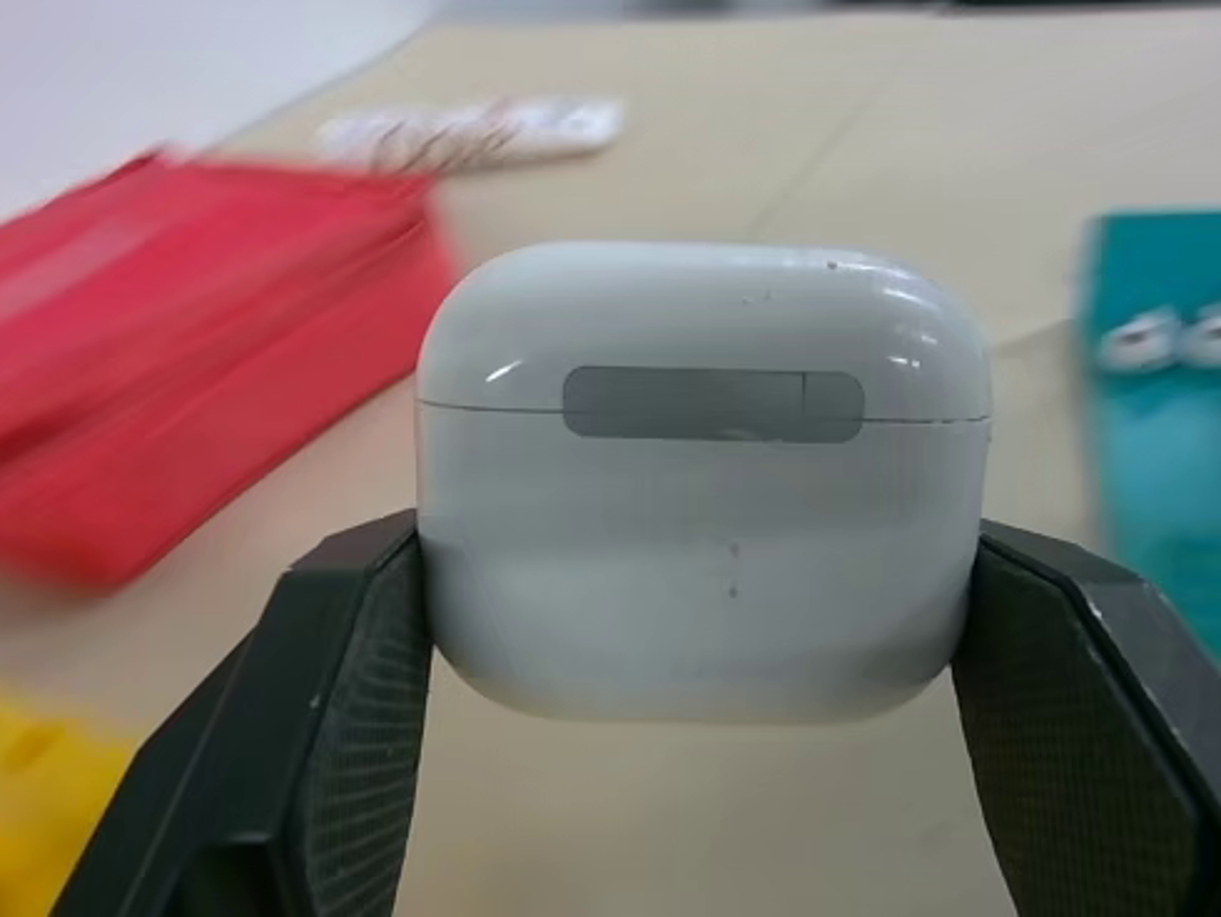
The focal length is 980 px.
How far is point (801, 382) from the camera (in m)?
0.083
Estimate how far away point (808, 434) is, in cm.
8.4
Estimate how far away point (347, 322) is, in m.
0.339
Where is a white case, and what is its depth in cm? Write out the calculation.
Pixel: (703, 454)
Opposite edges: (419, 482), (980, 482)
Span in the image = 980 − 419 = 561 px
Actual span ≈ 5.0 cm
Distance from the camera = focal length × actual span ÷ span in the image = 980 × 5.0 ÷ 561 = 8.7 cm
